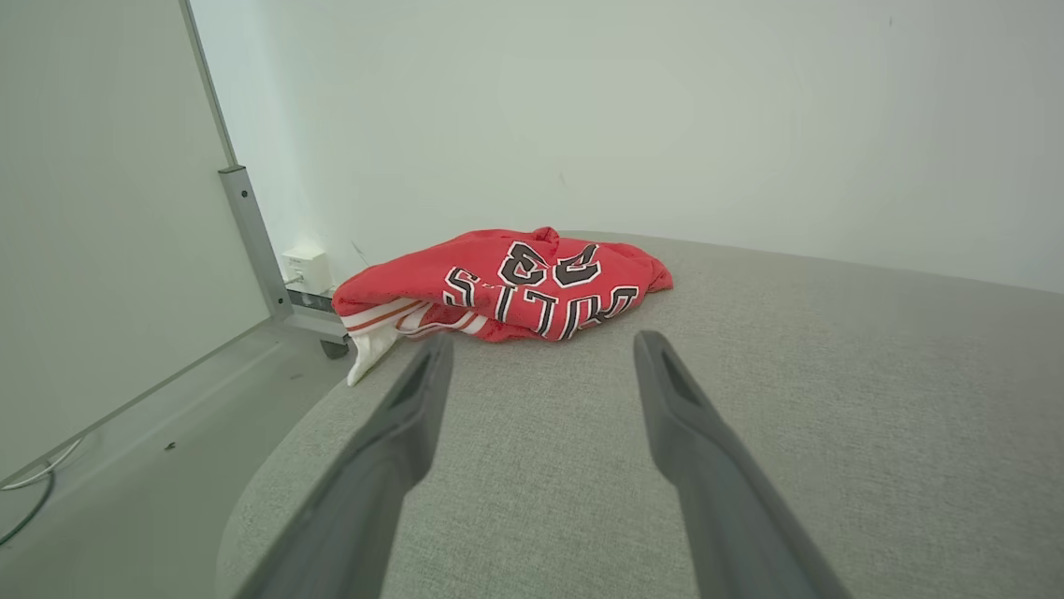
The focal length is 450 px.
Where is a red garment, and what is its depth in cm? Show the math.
Position in the image: (502, 284)
Edges: (339, 287), (671, 282)
Size in the image = √((671 - 339)² + (287 - 282)²) = 332 px
Physical size ≈ 27.7 cm
Distance = focal length × physical size / size in the image = 450 × 27.7 / 332 = 37.5 cm
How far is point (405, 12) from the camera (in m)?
0.684
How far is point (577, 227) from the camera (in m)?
0.749
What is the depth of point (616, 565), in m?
0.217
